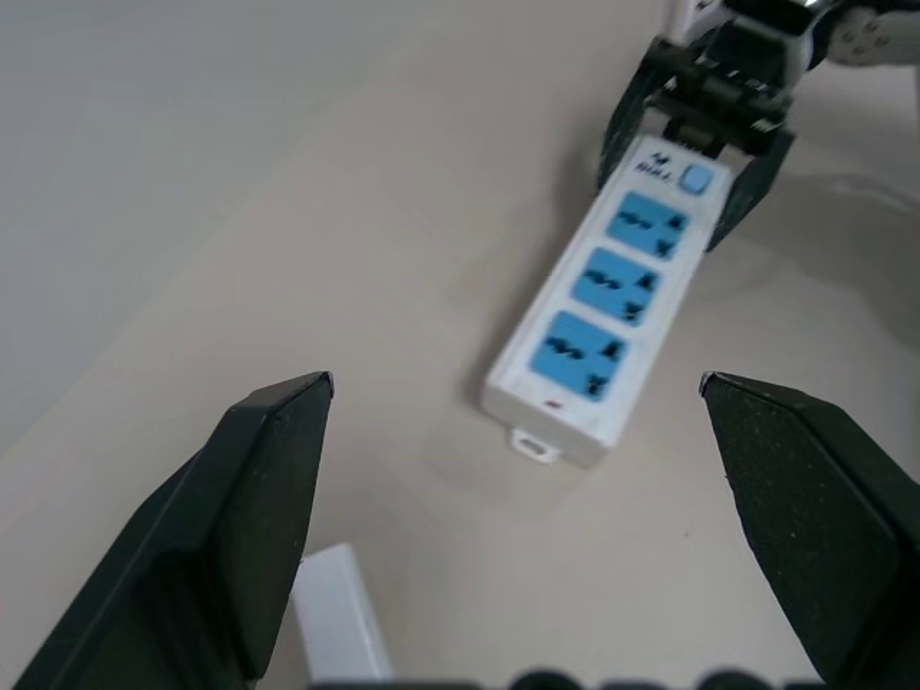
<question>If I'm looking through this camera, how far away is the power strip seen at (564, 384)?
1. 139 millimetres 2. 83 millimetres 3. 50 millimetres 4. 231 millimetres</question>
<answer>4. 231 millimetres</answer>
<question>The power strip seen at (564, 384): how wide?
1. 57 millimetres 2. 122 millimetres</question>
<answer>1. 57 millimetres</answer>
